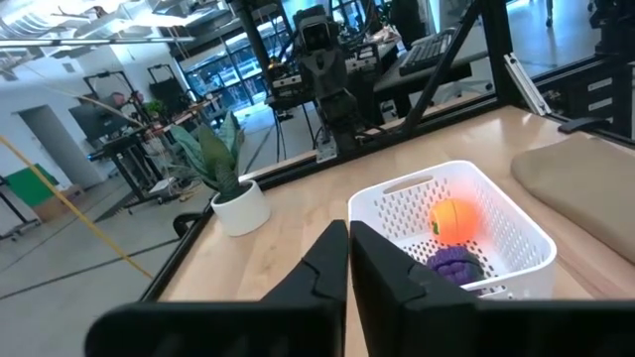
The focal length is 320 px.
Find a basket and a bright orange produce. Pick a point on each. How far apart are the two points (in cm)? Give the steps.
Basket: pixel (512, 246), depth ≈ 29.4 cm
Bright orange produce: pixel (454, 217), depth ≈ 35.4 cm
Offset across the image ≈ 3.5 cm
Depth offset = 35.4 - 29.4 = 6.0 cm
Total distance = sqrt(offset across the image^2 + depth offset^2) = sqrt(3.5^2 + 6.0^2) = 6.9 cm
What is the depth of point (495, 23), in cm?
63.2
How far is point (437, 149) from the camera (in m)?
0.631
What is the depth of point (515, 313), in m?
0.036
